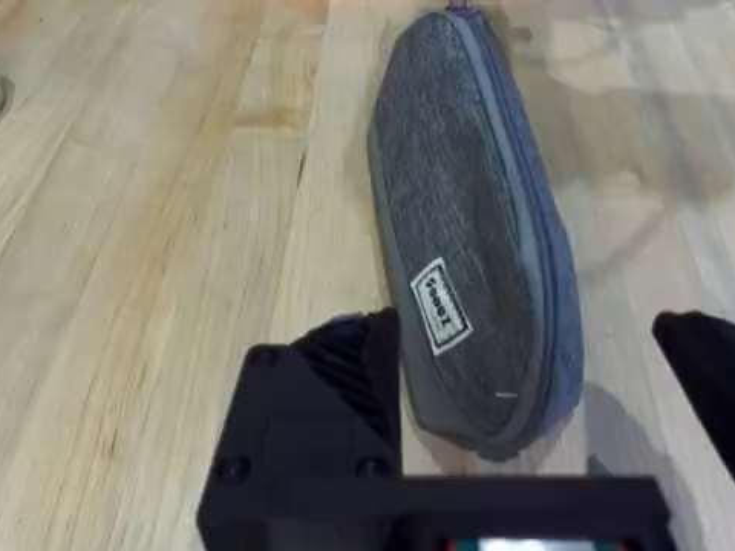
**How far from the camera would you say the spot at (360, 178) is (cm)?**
About 32.8 cm

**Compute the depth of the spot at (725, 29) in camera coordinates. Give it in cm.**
About 45.1 cm

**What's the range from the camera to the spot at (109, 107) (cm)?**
About 35.2 cm

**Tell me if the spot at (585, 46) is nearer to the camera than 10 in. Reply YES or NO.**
NO

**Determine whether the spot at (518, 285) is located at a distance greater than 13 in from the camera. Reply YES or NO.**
NO

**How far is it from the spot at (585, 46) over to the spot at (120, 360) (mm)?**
About 389 mm

